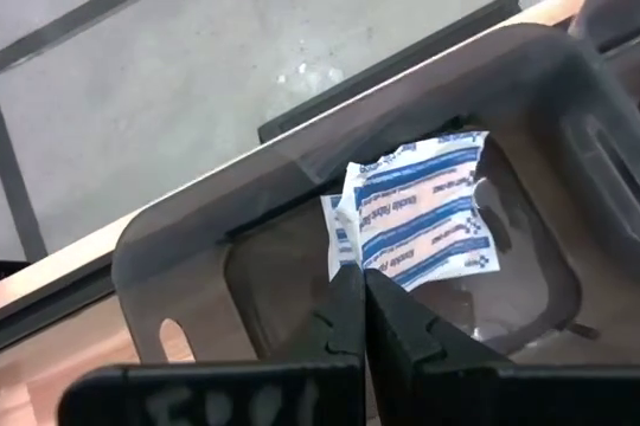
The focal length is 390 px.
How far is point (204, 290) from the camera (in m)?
0.228
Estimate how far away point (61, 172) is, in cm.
116.5
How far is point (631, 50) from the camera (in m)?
0.208
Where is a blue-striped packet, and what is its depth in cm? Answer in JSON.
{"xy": [418, 236], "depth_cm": 15.1}
